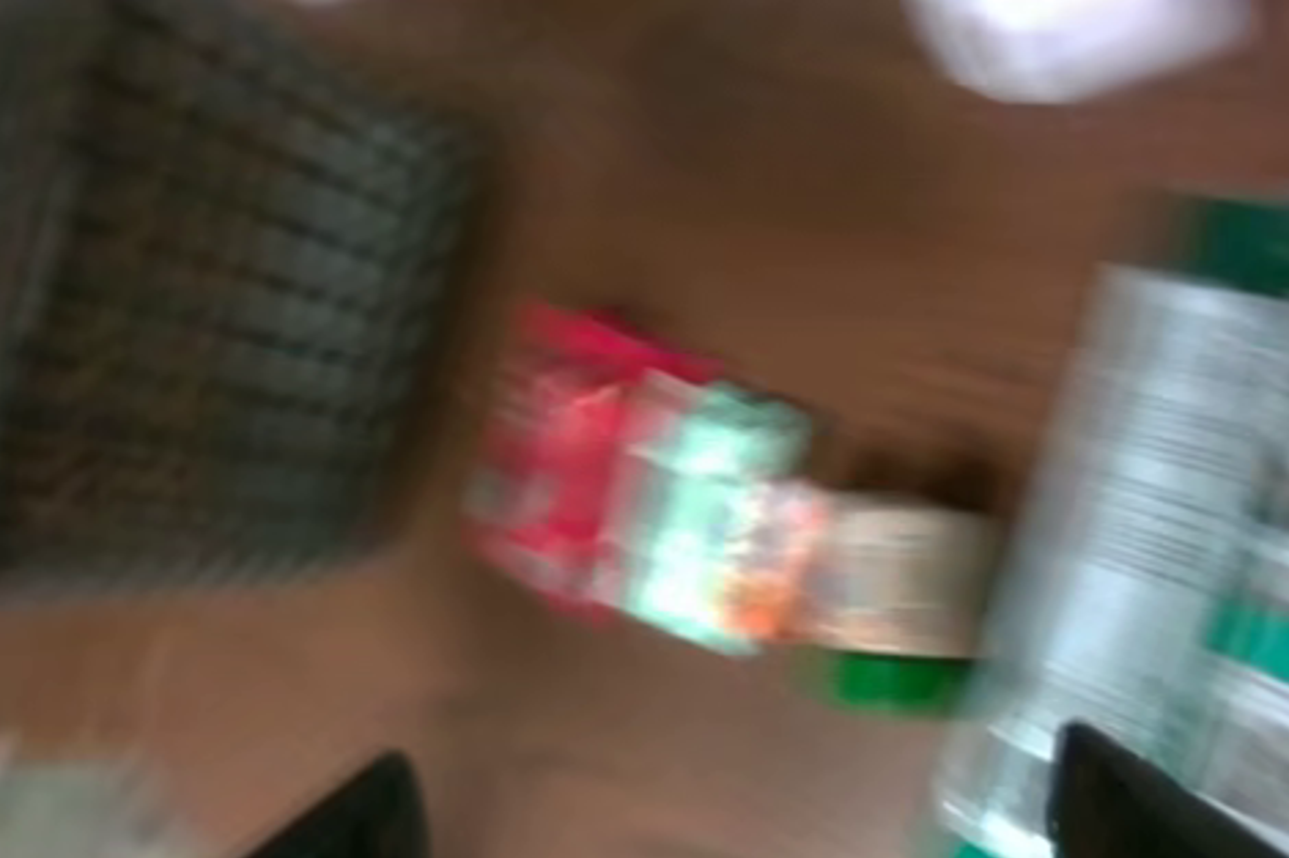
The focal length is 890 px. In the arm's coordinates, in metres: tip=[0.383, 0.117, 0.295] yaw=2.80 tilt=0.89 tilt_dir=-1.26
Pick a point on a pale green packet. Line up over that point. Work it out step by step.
Pale green packet: at (733, 448)
Where the gripper would land: (1203, 735)
Gap right in the picture ≈ -0.198 m
Gap up in the picture ≈ 0.139 m
Picture right, in the arm's axes = (cos(yaw), sin(yaw)) = (cos(2.80), sin(2.80)) = (-0.942, 0.335)
Picture up, in the arm's axes = (-sin(yaw), cos(yaw)) = (-0.335, -0.942)
Move = gap right × picture right + gap up × picture up = -0.198 × (-0.942, 0.335) + 0.139 × (-0.335, -0.942) = (0.140, -0.197) m
Goal = tip + move = (0.383, 0.117) + (0.140, -0.197) = (0.523, -0.080) m
Distance to move = √(0.140² + (-0.197)²) = 0.242 m
Lined up already (within 0.02 m)? 0.242 ≥ 0.02, so no
